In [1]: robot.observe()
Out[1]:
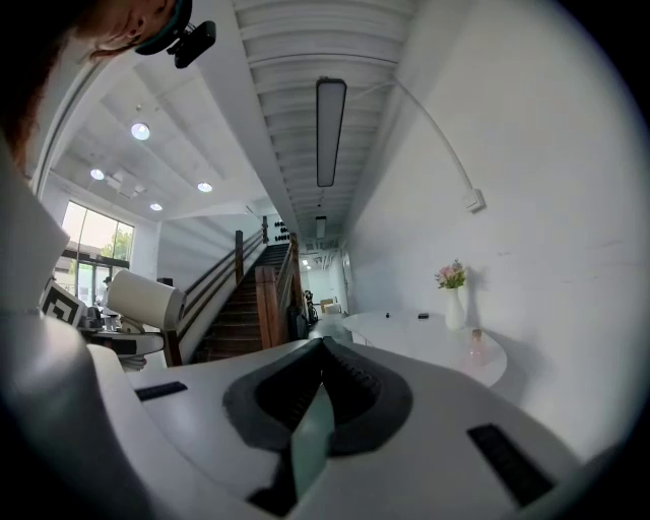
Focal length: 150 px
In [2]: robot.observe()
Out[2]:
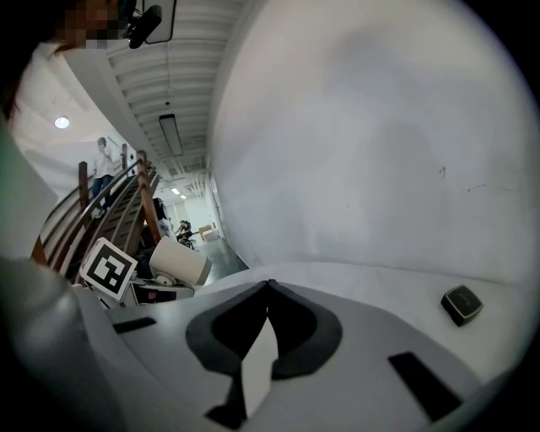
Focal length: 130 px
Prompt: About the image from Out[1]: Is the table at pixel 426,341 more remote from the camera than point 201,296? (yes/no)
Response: no

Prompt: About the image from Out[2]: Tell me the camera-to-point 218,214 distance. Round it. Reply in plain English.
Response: Seen from the camera, point 218,214 lies at a depth of 10ft.

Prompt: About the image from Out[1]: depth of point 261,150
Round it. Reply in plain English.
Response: Point 261,150 lies at roughly 4ft from the camera.

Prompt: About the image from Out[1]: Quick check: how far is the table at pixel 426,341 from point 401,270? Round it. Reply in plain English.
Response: The actual distance between the table at pixel 426,341 and point 401,270 is close to 3ft.

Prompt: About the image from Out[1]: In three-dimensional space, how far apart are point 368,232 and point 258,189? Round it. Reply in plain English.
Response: The real-world distance between point 368,232 and point 258,189 is approximately 18ft.

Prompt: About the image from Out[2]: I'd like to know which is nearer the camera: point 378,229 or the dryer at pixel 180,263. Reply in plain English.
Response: Between point 378,229 and the dryer at pixel 180,263, the one closer to the camera is the dryer at pixel 180,263.

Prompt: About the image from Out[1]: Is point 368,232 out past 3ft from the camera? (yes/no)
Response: yes

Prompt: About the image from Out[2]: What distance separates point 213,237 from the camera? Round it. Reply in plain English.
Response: Measured from the camera, point 213,237 is 15ft away.

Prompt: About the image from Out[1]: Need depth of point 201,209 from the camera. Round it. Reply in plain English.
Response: From the lens, point 201,209 is about 16ft away.

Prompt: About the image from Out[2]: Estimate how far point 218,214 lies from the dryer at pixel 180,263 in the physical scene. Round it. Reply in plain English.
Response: Straight-line distance, the dryer at pixel 180,263 to point 218,214: 10ft.

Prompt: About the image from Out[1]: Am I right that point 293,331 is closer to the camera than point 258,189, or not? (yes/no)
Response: yes

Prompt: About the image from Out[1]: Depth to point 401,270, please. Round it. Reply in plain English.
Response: The distance between the lens and point 401,270 is 4ft.

